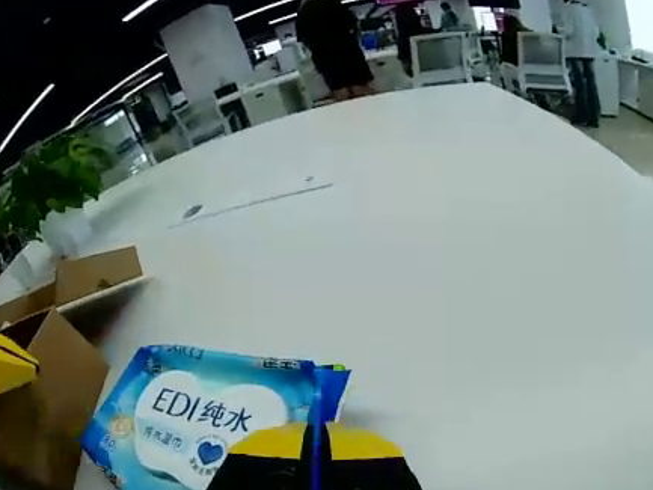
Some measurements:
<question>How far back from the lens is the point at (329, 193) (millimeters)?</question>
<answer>Approximately 415 millimeters</answer>
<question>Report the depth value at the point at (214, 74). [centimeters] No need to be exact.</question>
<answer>Approximately 473 centimeters</answer>
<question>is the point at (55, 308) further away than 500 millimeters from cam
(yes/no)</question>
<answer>No</answer>
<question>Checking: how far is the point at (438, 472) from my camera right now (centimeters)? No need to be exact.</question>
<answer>Approximately 13 centimeters</answer>
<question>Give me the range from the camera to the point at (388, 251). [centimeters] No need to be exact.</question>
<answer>Approximately 29 centimeters</answer>
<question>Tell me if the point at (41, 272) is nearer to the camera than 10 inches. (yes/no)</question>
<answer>No</answer>
